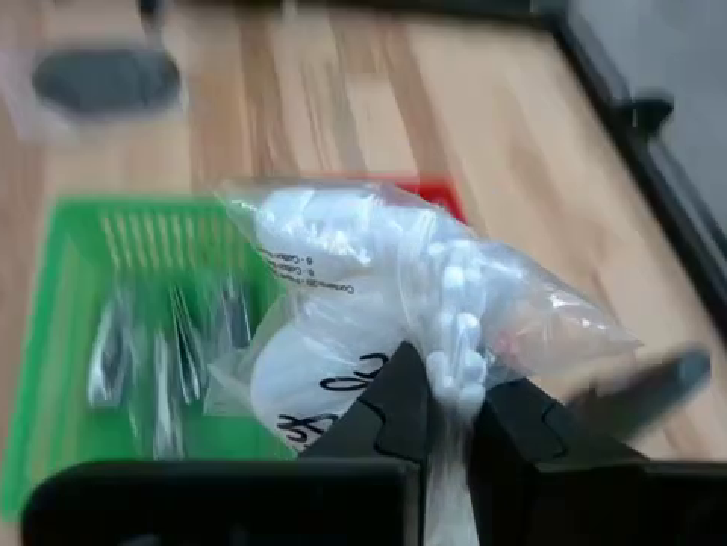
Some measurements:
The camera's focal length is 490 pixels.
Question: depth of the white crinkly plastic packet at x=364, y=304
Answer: Approximately 108 mm.

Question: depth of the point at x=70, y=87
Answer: Approximately 369 mm.

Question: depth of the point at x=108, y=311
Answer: Approximately 286 mm.

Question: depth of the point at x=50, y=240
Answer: Approximately 250 mm.

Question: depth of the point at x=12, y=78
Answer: Approximately 367 mm.

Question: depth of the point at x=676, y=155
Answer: Approximately 2078 mm.

